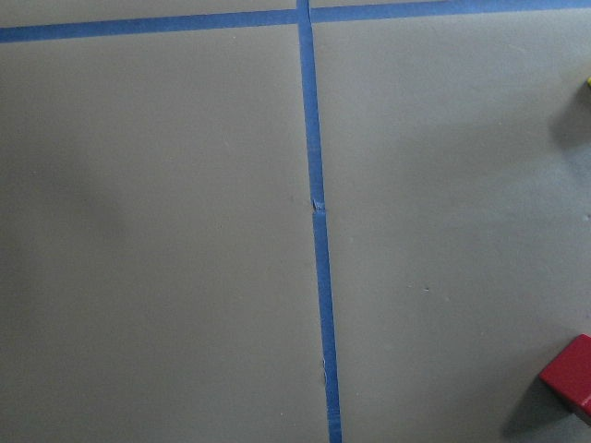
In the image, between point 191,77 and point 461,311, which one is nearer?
point 191,77

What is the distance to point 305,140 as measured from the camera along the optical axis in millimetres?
308

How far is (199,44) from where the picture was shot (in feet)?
0.974

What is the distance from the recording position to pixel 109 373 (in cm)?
31.5

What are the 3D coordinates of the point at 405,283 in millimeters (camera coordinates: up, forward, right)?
(-45, 323, 83)

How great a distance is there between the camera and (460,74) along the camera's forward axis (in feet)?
1.017

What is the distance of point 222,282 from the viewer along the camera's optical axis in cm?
31.4

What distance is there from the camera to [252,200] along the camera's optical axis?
1.016 ft

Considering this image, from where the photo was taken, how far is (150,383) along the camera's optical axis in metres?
0.318

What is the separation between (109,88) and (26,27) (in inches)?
2.65

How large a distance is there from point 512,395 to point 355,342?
0.440 feet

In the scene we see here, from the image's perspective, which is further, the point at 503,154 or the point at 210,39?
the point at 503,154

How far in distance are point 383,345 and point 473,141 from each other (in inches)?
6.54

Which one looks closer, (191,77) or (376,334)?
(191,77)

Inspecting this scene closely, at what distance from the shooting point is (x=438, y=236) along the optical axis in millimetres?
321

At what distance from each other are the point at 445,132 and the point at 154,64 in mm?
212

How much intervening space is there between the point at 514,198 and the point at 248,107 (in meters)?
0.208

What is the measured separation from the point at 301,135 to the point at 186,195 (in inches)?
3.66

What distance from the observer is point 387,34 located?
30.4cm

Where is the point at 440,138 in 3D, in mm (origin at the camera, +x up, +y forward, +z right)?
(62, 314, 105)

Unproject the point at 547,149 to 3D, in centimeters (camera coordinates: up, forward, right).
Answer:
(5.6, 32.0, 18.7)
